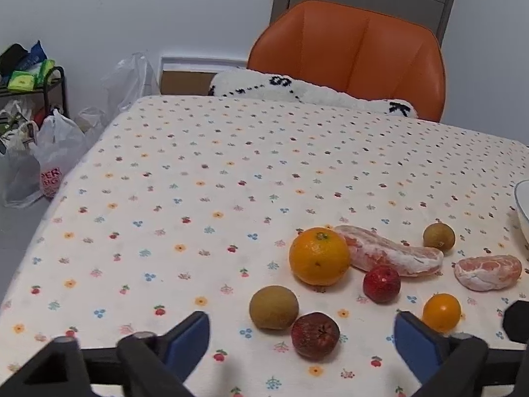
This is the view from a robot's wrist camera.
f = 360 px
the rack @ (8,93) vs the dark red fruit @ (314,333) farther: rack
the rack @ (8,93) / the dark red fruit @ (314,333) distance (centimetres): 178
